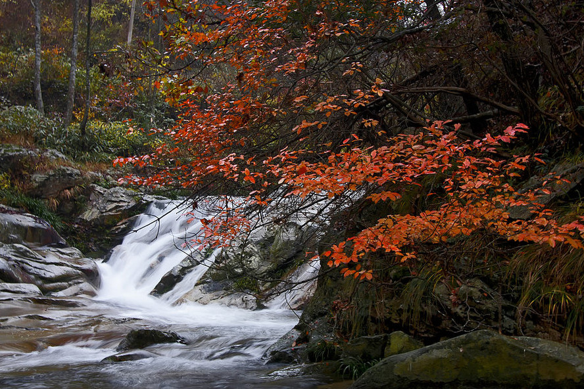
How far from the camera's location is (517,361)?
11.1 feet

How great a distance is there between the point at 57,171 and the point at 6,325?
7303 millimetres

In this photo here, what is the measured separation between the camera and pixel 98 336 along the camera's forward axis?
23.8 feet

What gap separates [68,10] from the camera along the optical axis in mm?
23781

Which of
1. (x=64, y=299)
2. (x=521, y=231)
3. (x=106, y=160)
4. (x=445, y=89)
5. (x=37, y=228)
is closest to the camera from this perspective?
(x=521, y=231)

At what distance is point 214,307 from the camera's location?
946 cm

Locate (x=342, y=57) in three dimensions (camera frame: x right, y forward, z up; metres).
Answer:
(0.47, 4.39, 1.28)

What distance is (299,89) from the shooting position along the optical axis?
5.16 metres

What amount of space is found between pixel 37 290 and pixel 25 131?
25.0 feet

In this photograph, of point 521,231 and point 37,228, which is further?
point 37,228

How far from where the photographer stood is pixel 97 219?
13953mm

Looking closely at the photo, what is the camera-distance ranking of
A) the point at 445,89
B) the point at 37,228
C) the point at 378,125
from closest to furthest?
the point at 445,89
the point at 378,125
the point at 37,228

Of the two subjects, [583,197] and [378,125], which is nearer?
[583,197]

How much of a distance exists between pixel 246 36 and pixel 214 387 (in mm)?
3879

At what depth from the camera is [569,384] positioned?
3193mm

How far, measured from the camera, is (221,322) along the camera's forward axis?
8.52 metres

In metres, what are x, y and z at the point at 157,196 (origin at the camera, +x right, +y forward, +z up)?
(-4.32, 15.11, -0.05)

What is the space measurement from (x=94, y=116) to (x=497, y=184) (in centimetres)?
1864

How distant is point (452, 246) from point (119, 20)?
87.3ft

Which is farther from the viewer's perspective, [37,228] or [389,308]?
[37,228]

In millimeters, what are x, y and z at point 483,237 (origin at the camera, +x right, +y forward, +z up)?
(1672, 4117, -377)

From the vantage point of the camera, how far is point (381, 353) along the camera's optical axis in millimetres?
4656

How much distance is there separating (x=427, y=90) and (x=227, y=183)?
7.90 ft
